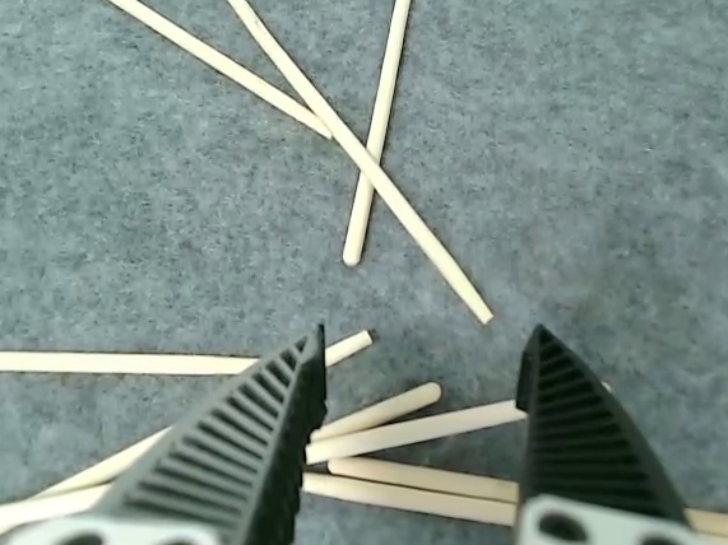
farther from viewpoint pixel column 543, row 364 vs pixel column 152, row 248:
pixel column 152, row 248
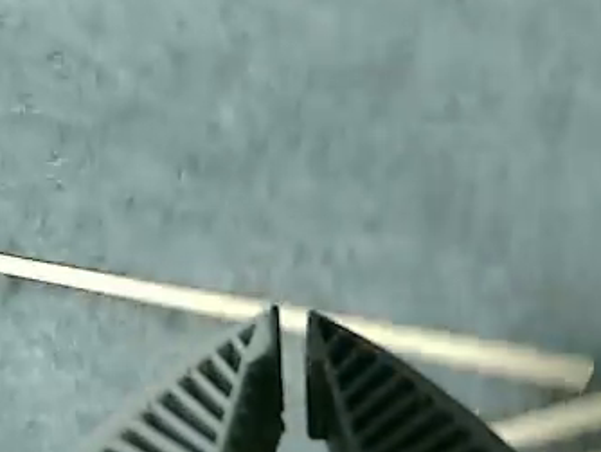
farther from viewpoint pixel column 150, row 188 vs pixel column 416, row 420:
pixel column 150, row 188
